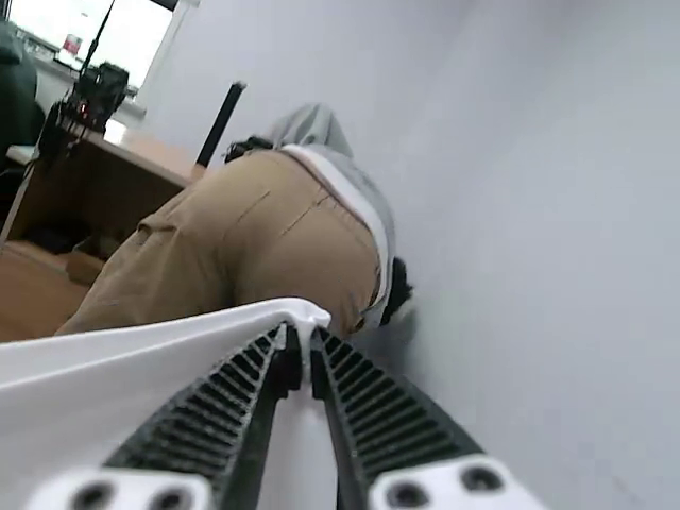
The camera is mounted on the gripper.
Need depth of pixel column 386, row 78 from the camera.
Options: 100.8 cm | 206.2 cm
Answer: 206.2 cm
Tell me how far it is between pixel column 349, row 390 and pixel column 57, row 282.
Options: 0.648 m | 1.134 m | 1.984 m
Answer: 1.134 m
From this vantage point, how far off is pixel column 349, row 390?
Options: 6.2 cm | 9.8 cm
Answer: 9.8 cm
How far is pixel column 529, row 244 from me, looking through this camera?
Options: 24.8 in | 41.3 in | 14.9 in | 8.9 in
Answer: 41.3 in
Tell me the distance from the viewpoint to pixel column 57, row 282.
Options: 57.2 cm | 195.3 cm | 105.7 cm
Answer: 105.7 cm
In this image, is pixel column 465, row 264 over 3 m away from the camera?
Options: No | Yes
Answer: No
